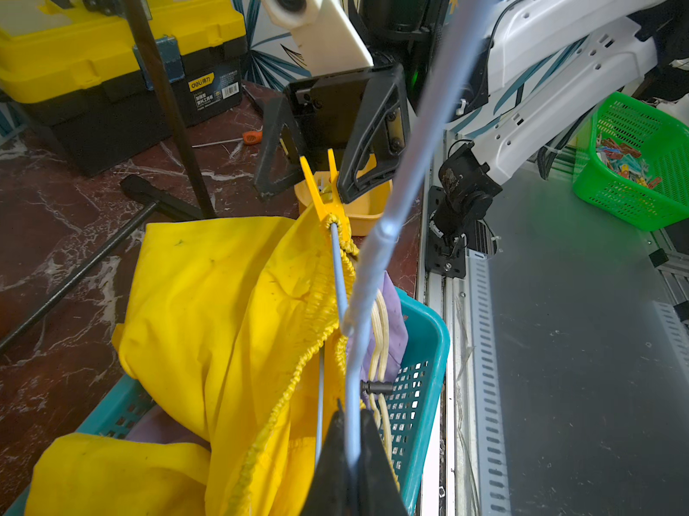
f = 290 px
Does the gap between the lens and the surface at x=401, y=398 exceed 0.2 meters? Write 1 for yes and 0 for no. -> 1
